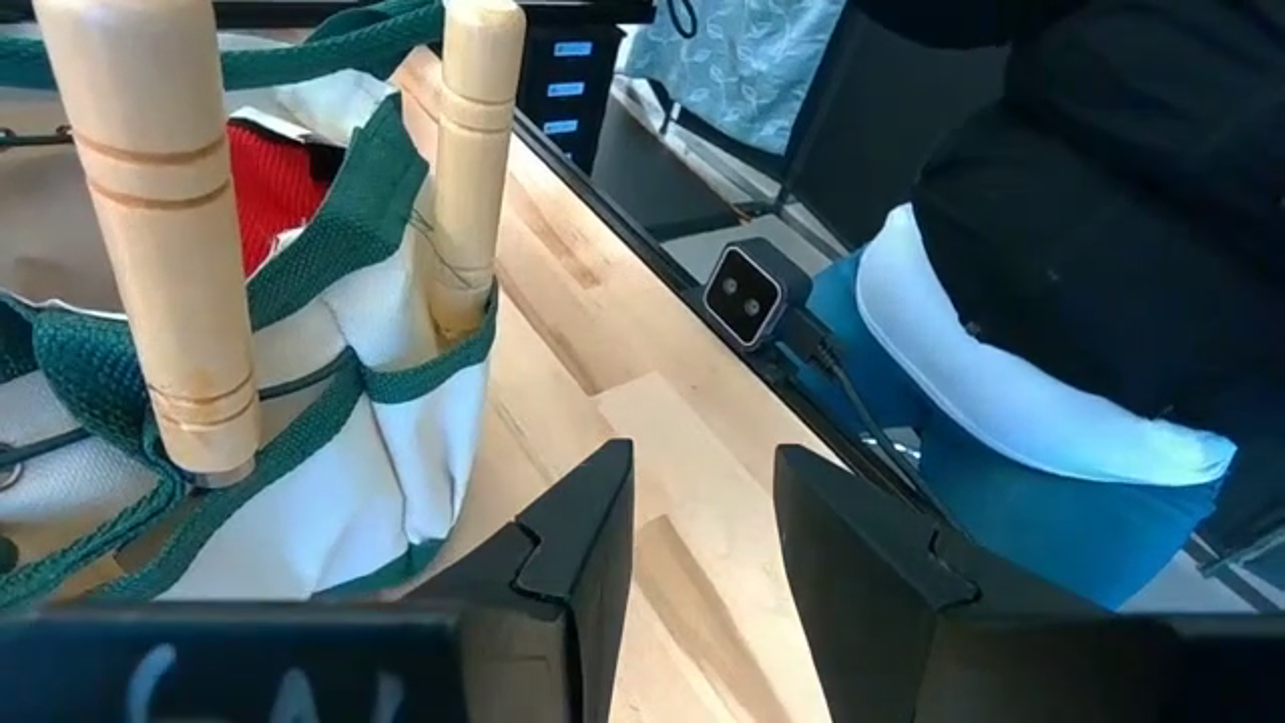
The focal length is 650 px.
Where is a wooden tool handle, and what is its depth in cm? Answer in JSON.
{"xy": [484, 39], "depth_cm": 14.3}
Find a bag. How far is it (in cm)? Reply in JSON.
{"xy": [332, 523], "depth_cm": 17.9}
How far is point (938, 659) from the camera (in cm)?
5.9
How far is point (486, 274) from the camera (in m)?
0.19
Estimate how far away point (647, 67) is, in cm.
236.0
